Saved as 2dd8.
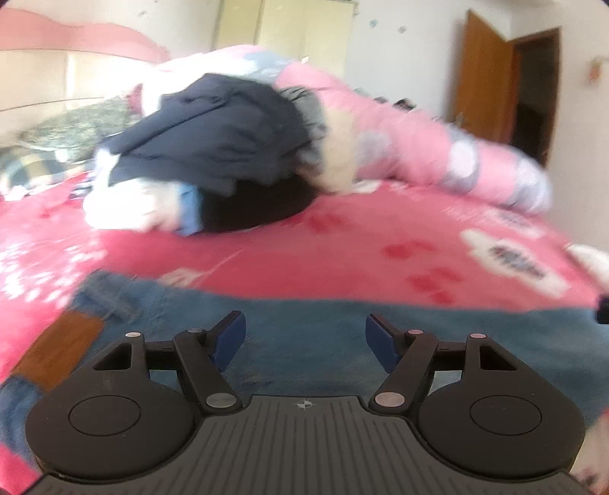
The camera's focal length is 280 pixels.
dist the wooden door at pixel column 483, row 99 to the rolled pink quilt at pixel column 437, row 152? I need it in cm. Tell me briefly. 201.4 cm or so.
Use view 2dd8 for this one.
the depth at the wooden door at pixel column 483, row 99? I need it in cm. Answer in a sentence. That's 191.9 cm.
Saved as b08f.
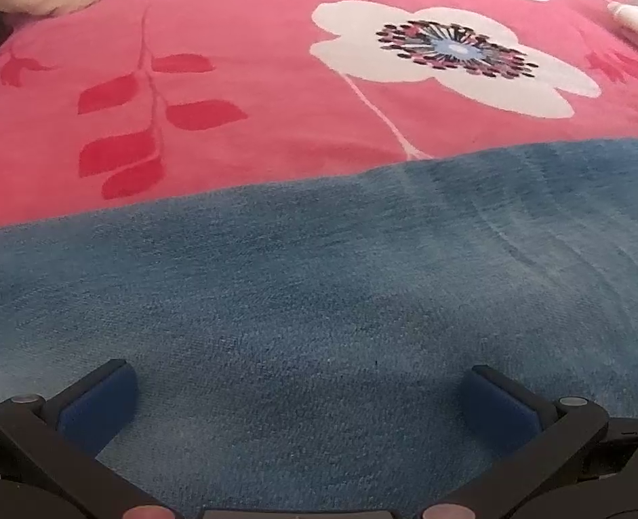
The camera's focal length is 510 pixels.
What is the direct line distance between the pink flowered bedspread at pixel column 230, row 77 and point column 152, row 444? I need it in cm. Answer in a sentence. It comes to 28.0 cm.
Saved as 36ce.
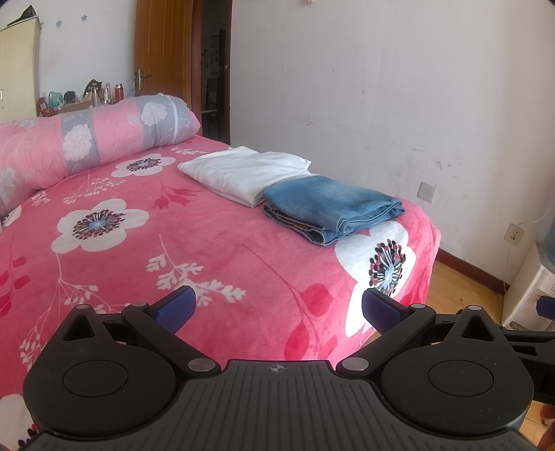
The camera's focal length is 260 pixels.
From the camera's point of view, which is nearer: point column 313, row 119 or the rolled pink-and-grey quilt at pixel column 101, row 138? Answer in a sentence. The rolled pink-and-grey quilt at pixel column 101, row 138 is in front.
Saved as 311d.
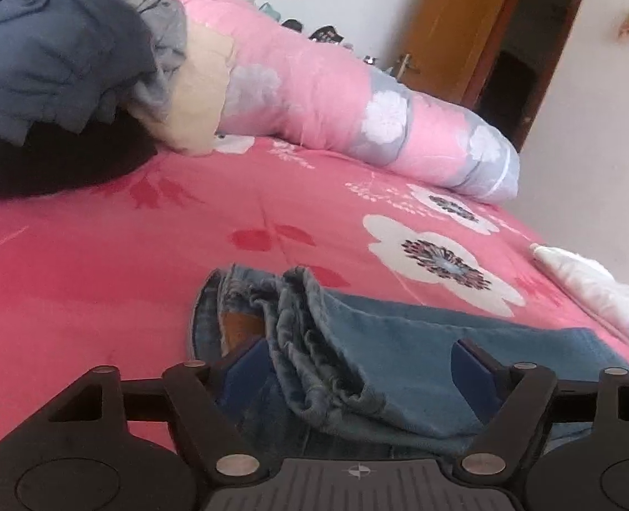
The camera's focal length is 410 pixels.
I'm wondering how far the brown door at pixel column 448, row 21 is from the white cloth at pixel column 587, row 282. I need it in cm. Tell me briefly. Somewhere around 223.1 cm.
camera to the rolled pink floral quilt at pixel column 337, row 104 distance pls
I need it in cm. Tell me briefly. Maybe 79.4 cm.
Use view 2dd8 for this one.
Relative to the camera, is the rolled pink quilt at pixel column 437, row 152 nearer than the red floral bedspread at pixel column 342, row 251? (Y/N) N.
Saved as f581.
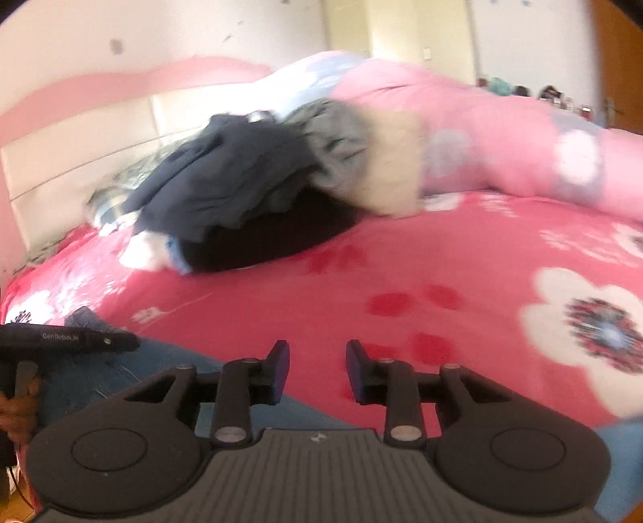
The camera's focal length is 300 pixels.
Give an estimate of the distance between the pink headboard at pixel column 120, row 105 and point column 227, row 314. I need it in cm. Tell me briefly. Close to 104.8 cm.
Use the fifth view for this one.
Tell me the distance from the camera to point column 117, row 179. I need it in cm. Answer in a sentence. Its depth is about 82.3 cm.
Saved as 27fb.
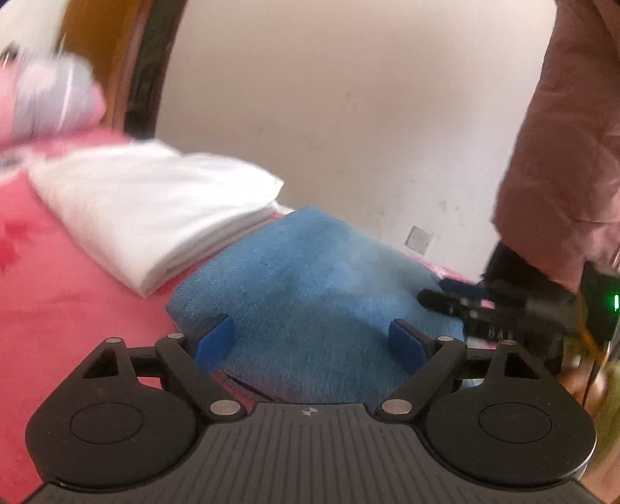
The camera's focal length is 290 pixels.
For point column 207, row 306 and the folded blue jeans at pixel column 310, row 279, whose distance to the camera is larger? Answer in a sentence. The folded blue jeans at pixel column 310, row 279 are farther.
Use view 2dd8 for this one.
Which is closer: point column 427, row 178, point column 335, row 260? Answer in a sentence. The closer one is point column 335, row 260.
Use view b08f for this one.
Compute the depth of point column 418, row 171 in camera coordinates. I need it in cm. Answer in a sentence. It's roughly 21.6 cm from the lens.
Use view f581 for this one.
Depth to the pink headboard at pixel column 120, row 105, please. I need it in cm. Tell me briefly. 81.5 cm, roughly.
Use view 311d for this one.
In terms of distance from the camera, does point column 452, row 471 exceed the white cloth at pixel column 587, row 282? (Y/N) N.
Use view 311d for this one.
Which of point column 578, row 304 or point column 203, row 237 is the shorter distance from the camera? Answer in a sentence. Point column 203, row 237 is nearer the lens.
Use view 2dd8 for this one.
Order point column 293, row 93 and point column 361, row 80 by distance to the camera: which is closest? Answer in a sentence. Point column 293, row 93 is closer.
